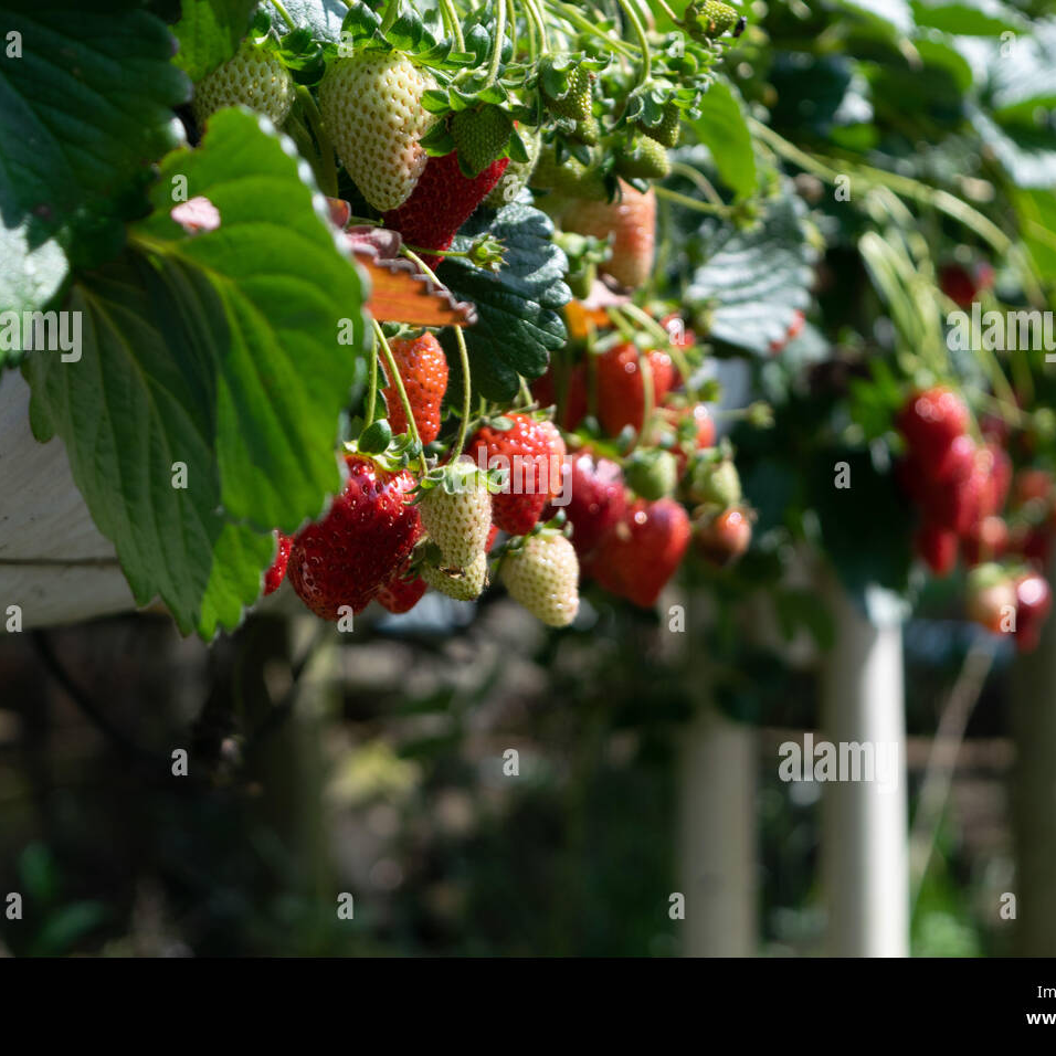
[request] How long is the ripe red strawberry at [356, 540] in reality in cm?
[reply] 4.1cm
[request] How long is the green strawberry leaf at [211, 377] in reality in cm?
[reply] 10.9cm
[request] How long is the unripe white strawberry at [378, 123] in reality in cm?
[reply] 3.7cm
